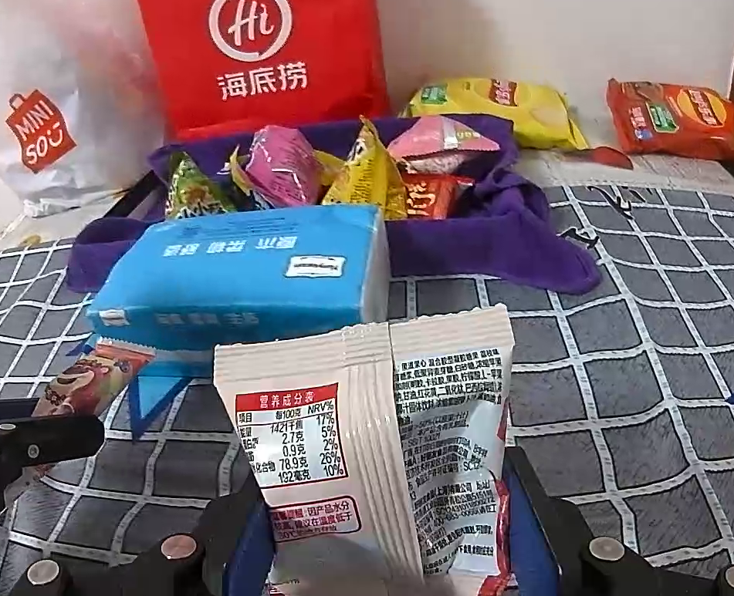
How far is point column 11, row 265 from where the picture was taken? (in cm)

39 centimeters.

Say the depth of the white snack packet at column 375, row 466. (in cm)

9 centimeters.

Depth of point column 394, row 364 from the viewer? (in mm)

99 millimeters.

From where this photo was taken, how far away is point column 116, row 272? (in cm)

25 centimeters.

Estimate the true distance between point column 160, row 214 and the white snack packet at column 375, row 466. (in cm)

39 centimeters.

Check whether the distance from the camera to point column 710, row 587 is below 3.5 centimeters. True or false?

False.

